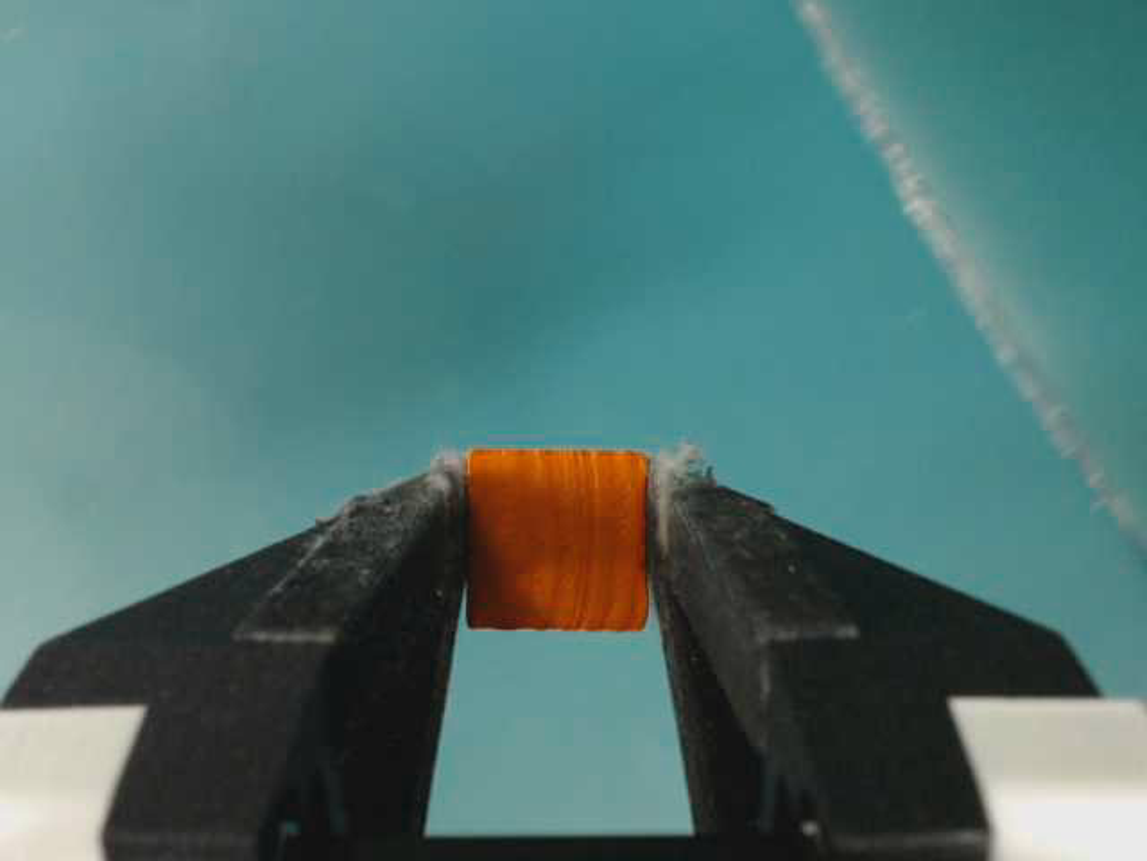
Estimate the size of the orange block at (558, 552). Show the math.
Real span ≈ 2.1 cm
Edges: (558, 451), (558, 628)
Span in pixels = 628 − 451 = 177 px
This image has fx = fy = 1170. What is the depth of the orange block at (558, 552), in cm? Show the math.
Depth = focal length × real span / span in pixels = 1170 × 2.1 / 177 = 13.9 cm
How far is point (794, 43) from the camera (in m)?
0.319
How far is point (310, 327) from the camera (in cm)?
31.1
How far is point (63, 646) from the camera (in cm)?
8.5
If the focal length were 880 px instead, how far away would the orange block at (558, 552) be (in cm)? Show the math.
Depth = focal length × real span / span in pixels = 880 × 2.1 / 177 = 10.4 cm
